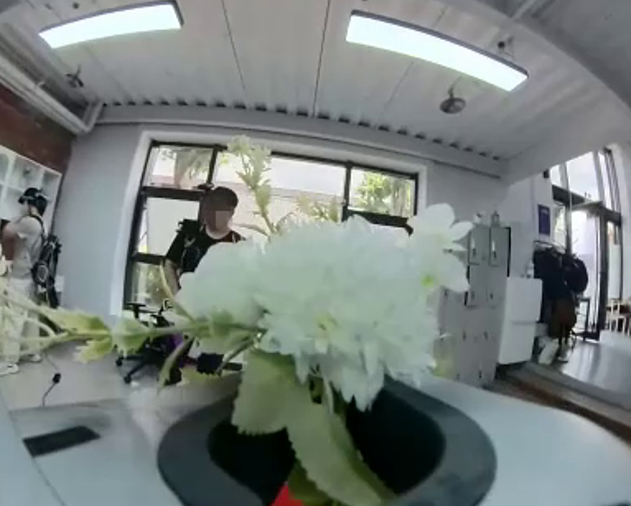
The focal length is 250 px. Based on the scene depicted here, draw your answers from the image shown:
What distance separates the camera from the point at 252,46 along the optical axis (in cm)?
164.1

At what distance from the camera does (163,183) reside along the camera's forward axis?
116.04 inches

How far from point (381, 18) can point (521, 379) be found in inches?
134.20

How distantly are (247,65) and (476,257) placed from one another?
2945 millimetres

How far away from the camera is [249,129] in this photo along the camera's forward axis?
2.70m

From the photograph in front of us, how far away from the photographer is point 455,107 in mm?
1534

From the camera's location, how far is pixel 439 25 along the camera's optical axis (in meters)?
1.19

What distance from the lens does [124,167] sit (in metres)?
2.62

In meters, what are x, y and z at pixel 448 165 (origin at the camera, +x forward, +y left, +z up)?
(2.881, -1.740, 1.143)

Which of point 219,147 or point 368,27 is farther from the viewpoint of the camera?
point 219,147

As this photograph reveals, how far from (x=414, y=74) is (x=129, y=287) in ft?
12.87

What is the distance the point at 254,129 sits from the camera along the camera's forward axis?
2.70 m

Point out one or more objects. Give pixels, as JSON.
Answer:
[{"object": "white blooms", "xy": [317, 290]}]

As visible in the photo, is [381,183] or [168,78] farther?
[381,183]

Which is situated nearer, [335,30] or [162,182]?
[335,30]

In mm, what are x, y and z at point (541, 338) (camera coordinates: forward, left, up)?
(2305, -2747, -1098)

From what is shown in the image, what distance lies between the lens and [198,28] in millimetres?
1428

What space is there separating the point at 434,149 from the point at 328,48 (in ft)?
6.02
